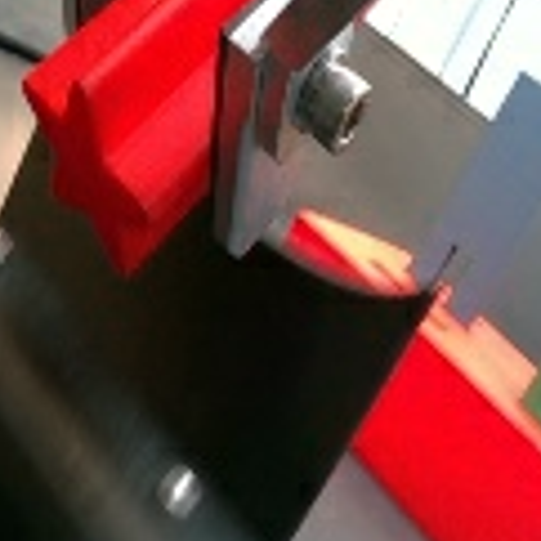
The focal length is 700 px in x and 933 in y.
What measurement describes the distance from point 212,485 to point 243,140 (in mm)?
93

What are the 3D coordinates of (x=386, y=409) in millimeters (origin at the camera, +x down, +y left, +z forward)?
(44, -47, 307)

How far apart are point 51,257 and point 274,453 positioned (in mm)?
83

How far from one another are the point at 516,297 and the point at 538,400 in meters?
0.278

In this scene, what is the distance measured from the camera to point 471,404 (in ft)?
0.966

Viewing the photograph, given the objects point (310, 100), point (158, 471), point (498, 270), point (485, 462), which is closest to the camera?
point (310, 100)

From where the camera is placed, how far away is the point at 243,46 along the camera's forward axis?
10.8cm

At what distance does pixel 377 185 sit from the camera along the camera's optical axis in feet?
2.018

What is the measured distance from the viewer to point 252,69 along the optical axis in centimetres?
10.9

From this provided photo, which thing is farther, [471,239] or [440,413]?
[471,239]

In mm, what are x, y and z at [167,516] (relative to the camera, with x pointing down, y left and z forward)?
(44, 25, 166)

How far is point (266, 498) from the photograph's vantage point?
0.605ft

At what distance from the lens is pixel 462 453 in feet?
0.966

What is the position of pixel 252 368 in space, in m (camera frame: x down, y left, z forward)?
(0.019, 0.005, 0.186)

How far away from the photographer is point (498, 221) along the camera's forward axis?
39.2cm

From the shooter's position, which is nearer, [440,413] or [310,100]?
[310,100]

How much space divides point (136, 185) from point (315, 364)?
2.93 inches

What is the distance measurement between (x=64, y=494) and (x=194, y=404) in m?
0.099

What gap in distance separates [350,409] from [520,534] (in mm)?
140

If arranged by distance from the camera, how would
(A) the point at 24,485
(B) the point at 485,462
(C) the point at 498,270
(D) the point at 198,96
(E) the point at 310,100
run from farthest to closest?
(C) the point at 498,270, (B) the point at 485,462, (D) the point at 198,96, (E) the point at 310,100, (A) the point at 24,485

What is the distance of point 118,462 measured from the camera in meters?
0.166

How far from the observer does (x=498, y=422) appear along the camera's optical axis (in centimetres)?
29.0

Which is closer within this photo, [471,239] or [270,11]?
[270,11]
